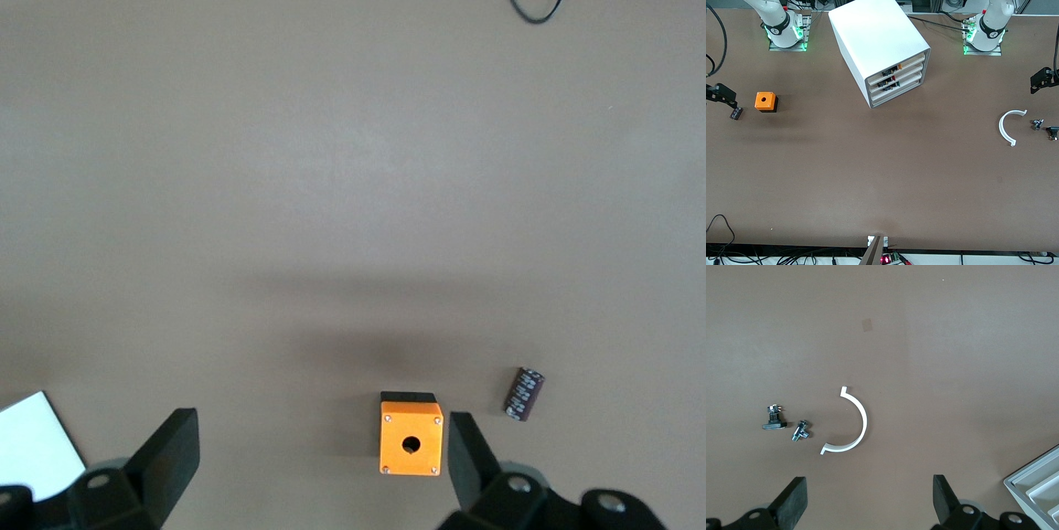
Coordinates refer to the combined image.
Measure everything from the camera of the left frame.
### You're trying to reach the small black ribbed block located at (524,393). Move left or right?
right

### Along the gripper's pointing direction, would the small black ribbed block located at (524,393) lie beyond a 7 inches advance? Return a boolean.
True

